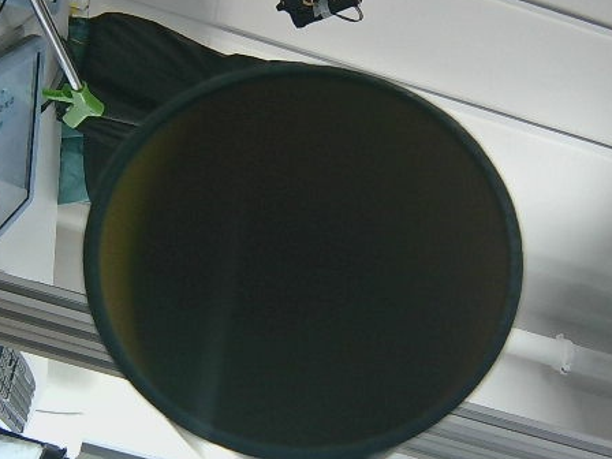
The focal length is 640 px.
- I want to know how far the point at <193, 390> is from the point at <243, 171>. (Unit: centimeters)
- 5.6 cm.
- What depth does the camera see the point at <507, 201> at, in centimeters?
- 11.4 cm.
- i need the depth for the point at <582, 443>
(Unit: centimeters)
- 57.2 cm.
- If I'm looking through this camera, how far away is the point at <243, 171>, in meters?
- 0.144 m.
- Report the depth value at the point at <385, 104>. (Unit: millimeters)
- 126 mm.
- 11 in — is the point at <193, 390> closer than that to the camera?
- Yes.
